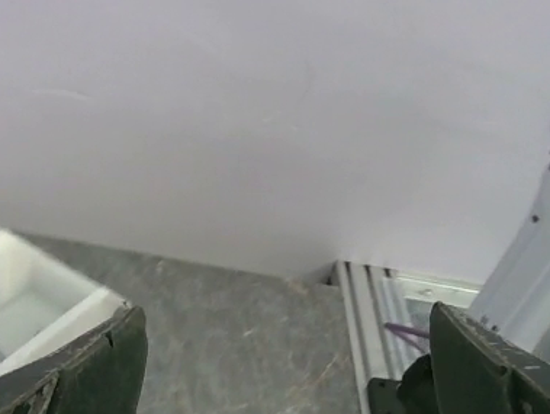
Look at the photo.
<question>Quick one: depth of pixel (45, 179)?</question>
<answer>~70.6 centimeters.</answer>
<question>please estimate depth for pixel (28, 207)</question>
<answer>~72.7 centimeters.</answer>
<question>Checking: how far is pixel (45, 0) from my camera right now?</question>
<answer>~59.4 centimeters.</answer>
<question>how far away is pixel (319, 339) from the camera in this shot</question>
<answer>~65.8 centimeters.</answer>
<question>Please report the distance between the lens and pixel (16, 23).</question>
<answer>~60.6 centimeters.</answer>
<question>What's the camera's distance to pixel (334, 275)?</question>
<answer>~78.3 centimeters.</answer>
